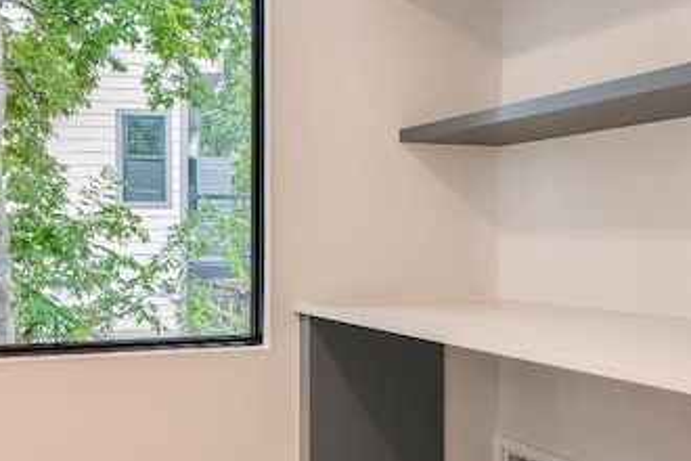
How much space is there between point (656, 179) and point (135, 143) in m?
1.51

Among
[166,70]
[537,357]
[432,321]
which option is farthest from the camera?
[166,70]

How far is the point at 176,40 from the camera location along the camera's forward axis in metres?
2.42

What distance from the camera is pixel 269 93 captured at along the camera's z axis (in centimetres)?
245

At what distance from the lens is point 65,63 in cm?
227

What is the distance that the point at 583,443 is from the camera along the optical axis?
2.48 m

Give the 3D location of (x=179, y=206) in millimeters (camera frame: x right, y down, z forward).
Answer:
(-526, -76, 2423)

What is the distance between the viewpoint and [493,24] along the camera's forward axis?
111 inches

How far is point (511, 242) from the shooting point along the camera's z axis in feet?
9.17

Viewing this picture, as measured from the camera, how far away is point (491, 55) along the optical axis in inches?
111

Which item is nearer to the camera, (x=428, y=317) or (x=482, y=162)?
(x=428, y=317)

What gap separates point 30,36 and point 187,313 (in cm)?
95

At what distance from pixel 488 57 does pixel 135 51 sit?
1234 millimetres

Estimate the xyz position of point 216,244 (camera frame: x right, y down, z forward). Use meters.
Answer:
(-0.41, 0.04, 2.47)

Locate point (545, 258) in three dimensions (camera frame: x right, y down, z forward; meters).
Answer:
(0.65, 0.09, 2.64)

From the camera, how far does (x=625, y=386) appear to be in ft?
7.68

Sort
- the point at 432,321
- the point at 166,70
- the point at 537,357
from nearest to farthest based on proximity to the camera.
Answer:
the point at 537,357 → the point at 432,321 → the point at 166,70

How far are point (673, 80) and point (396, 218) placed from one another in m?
1.10

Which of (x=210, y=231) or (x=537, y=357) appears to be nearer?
(x=537, y=357)

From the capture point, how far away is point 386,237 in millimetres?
2640

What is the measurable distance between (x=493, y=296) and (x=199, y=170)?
1.12 meters

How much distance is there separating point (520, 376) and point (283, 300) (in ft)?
2.85

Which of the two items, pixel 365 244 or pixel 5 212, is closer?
pixel 5 212
